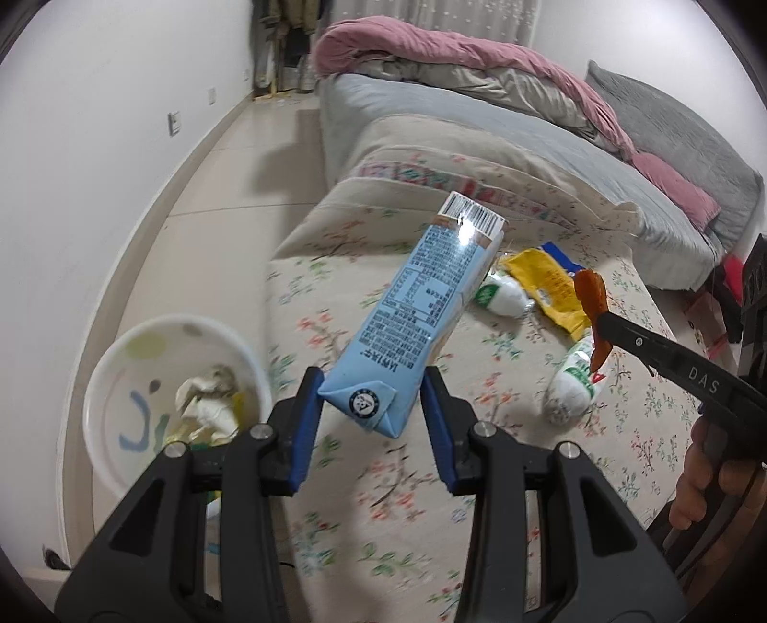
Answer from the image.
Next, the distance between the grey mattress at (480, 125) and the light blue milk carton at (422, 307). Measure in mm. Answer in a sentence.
The real-world distance between the grey mattress at (480, 125) and the light blue milk carton at (422, 307) is approximately 312mm.

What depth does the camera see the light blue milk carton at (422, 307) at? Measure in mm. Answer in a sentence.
Looking through the camera, the light blue milk carton at (422, 307) is about 113mm away.

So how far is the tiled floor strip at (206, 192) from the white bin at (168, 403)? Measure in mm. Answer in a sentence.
A string stretched from the tiled floor strip at (206, 192) to the white bin at (168, 403) would measure 897mm.

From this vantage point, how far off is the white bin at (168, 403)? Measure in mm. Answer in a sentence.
The white bin at (168, 403) lies at roughly 289mm from the camera.

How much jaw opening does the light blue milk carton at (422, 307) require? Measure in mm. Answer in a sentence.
The real-world width of the light blue milk carton at (422, 307) is close to 30mm.

